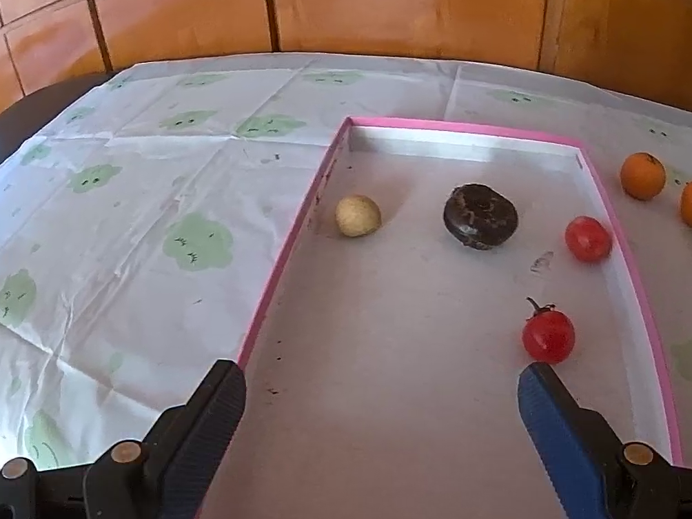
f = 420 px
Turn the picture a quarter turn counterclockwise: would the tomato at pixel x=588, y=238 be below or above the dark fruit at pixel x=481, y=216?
Above
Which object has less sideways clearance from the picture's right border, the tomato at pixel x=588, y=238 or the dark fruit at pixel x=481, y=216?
The tomato
